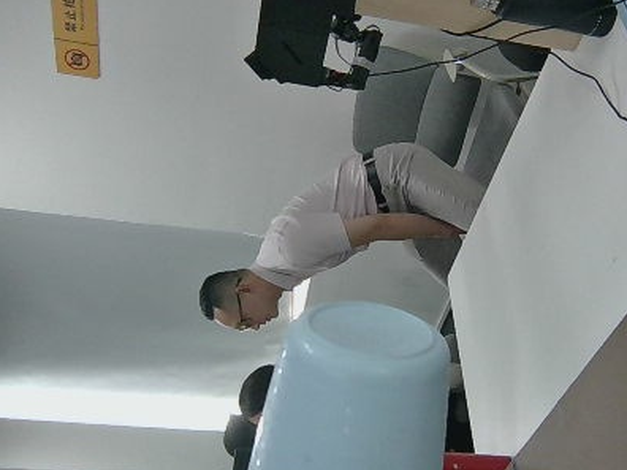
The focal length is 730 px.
Between the spot at x=616, y=7 and the spot at x=485, y=426, which is at greater depth?
Answer: The spot at x=485, y=426 is the more distant one.
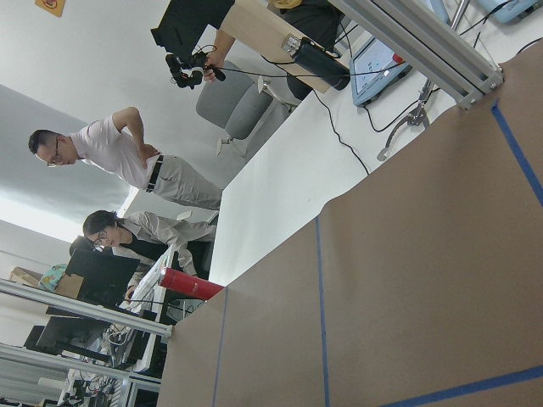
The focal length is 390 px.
Between the spot at x=433, y=222 and the spot at x=366, y=52, which is at greater depth?
Answer: The spot at x=366, y=52 is the more distant one.
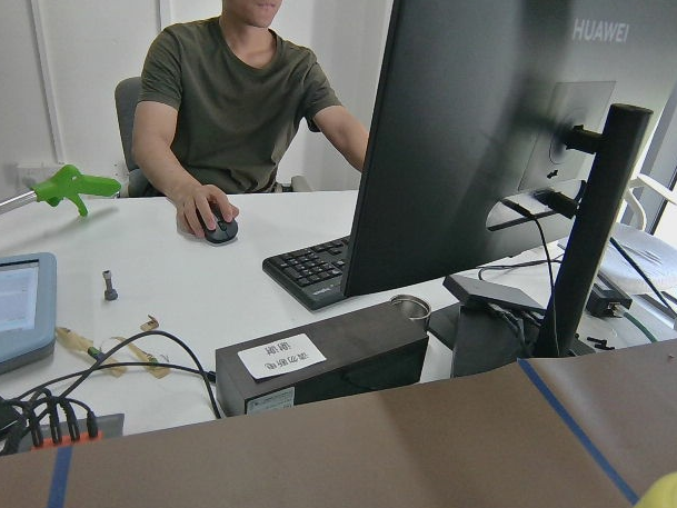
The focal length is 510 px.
Between the spot at x=58, y=98 and the spot at x=401, y=496, which is at greater depth?
Answer: The spot at x=58, y=98 is the more distant one.
